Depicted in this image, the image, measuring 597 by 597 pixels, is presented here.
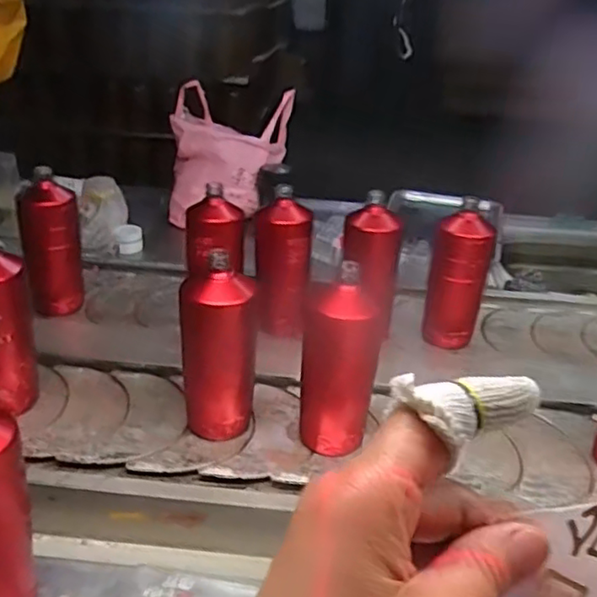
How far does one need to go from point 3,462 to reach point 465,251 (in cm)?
63.0

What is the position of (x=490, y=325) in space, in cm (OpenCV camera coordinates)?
(29.9, 4.1, 98.6)

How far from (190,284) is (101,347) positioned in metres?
0.33

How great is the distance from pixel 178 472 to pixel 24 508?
186 mm

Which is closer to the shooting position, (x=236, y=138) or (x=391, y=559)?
(x=391, y=559)

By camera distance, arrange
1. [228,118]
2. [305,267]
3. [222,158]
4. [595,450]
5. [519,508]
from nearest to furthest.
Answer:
1. [519,508]
2. [595,450]
3. [305,267]
4. [222,158]
5. [228,118]

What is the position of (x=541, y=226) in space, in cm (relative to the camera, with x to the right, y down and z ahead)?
(56.4, -16.7, 146.8)

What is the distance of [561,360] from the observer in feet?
2.96

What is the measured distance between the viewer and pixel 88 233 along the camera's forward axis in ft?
3.94

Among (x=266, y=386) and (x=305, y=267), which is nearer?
(x=266, y=386)

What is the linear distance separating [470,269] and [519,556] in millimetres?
696

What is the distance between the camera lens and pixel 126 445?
0.69 meters

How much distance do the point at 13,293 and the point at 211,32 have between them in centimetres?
156.0

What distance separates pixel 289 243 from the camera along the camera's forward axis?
0.89 meters

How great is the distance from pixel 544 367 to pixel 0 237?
100.1 cm

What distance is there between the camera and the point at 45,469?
645 millimetres

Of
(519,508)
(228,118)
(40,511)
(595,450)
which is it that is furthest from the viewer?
(228,118)

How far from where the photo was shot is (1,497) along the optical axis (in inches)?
18.27

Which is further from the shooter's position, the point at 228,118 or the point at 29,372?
the point at 228,118

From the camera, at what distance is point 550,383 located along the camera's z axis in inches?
33.03

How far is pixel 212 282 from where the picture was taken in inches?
25.61

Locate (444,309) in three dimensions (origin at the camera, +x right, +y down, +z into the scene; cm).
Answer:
(20.7, 1.5, 89.5)

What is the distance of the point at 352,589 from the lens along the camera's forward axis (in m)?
0.18
